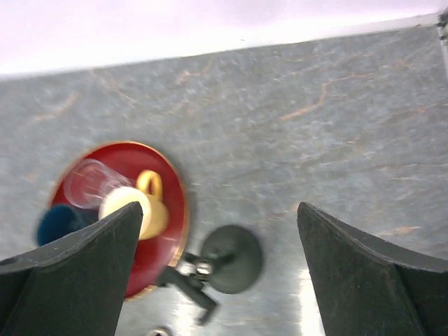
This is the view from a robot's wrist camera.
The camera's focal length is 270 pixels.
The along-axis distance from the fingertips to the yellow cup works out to 19.0 cm.
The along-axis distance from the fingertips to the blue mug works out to 16.7 cm.
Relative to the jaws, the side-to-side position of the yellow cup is 11.7 cm left.
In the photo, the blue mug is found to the left of the gripper.
